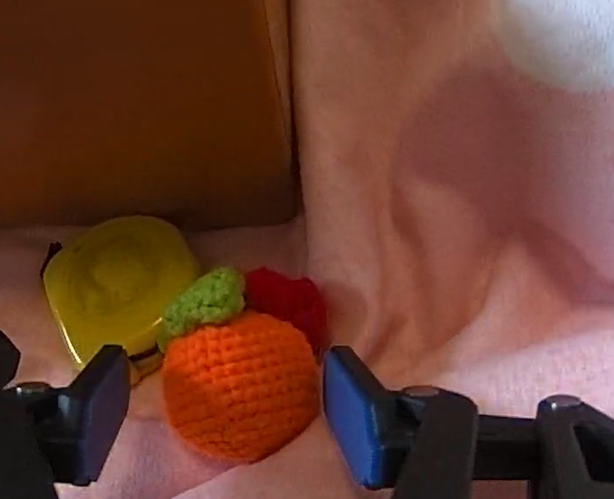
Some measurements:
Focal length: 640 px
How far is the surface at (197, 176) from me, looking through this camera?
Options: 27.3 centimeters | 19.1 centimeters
19.1 centimeters
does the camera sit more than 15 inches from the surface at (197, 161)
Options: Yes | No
No
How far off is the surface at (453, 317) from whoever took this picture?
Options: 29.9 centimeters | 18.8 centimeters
18.8 centimeters
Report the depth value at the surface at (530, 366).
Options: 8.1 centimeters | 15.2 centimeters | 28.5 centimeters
15.2 centimeters
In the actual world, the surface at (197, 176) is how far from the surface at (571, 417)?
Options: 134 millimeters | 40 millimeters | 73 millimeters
134 millimeters
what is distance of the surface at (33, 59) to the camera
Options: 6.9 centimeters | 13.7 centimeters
13.7 centimeters
